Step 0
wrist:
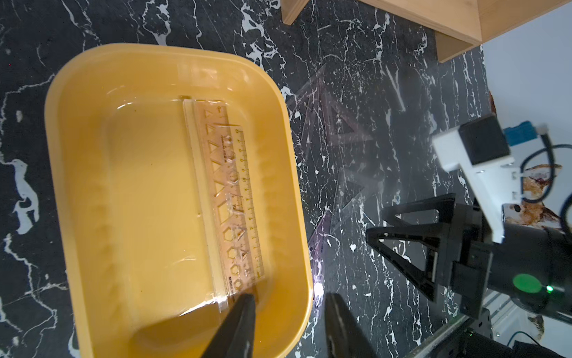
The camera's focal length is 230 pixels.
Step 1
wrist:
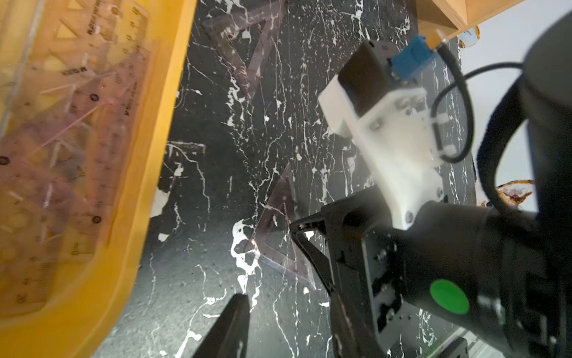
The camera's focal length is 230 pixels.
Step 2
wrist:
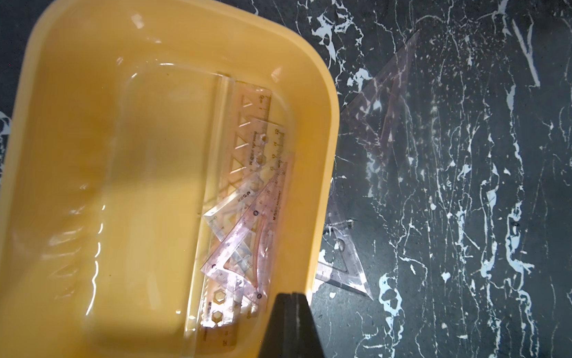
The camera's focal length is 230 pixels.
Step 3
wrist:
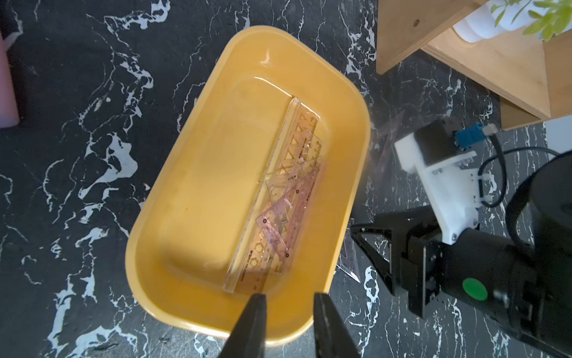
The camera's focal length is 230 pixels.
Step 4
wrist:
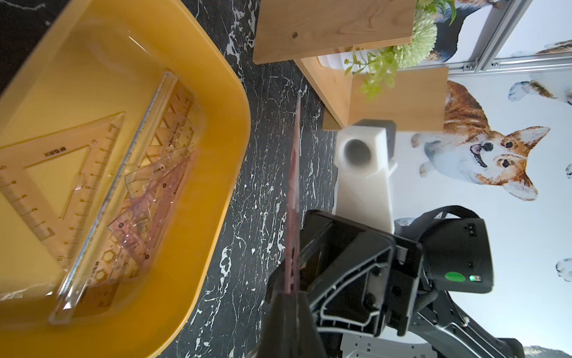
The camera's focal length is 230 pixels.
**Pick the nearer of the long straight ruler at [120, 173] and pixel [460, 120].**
the long straight ruler at [120, 173]

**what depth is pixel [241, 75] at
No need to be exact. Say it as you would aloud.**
thirteen inches

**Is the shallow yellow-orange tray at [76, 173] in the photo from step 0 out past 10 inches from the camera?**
nope

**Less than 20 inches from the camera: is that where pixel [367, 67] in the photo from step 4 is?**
yep

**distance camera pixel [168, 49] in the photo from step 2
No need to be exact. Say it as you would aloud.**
six inches

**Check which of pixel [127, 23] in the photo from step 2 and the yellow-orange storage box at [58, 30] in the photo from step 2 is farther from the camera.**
pixel [127, 23] in the photo from step 2

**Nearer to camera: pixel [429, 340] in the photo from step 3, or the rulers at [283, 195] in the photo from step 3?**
the rulers at [283, 195] in the photo from step 3

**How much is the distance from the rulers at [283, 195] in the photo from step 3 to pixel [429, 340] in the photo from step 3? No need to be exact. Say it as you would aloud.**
twelve inches

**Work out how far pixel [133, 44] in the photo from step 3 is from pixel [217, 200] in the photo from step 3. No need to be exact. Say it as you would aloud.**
six inches

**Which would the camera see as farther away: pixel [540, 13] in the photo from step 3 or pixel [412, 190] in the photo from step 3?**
pixel [412, 190] in the photo from step 3

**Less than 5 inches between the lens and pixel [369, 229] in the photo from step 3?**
nope

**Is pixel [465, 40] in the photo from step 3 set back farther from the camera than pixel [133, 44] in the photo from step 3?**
yep

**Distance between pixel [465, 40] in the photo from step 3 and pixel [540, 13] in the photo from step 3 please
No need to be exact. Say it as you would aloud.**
five inches

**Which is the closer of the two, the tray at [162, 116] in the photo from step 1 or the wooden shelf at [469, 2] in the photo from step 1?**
the tray

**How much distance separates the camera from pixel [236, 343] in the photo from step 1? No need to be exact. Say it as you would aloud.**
three inches

